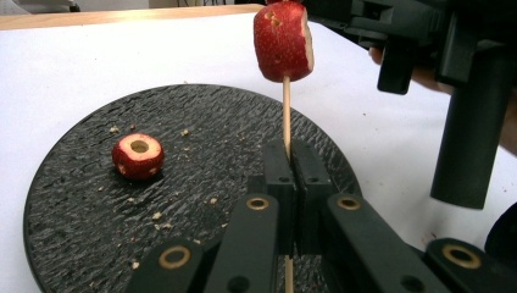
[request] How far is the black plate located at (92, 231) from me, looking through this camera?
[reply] Close to 14.1 centimetres.
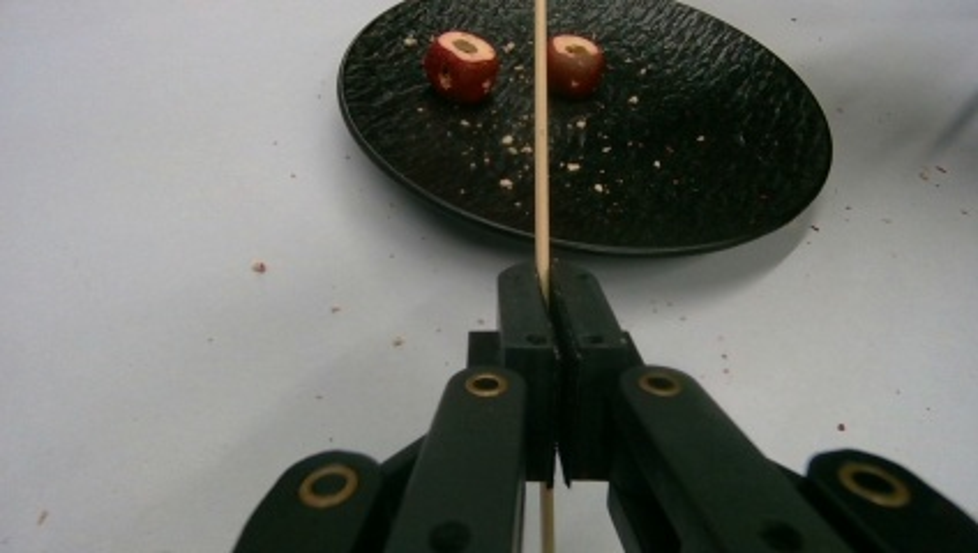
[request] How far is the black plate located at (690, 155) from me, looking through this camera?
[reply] Close to 20.8 centimetres.
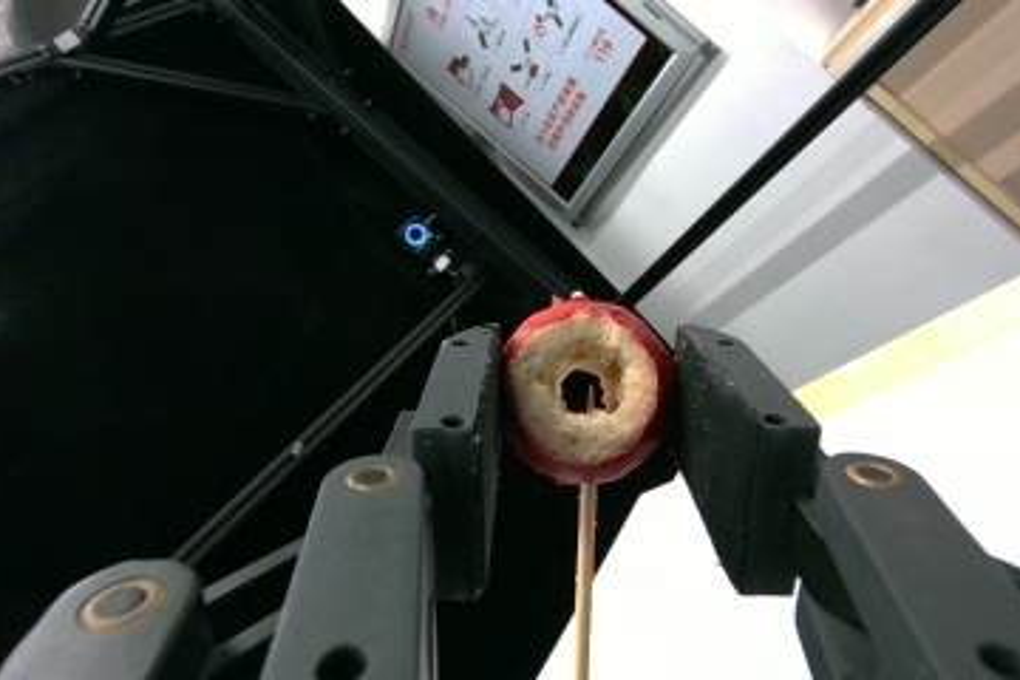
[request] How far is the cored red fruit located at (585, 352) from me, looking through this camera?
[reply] Close to 9.4 centimetres.
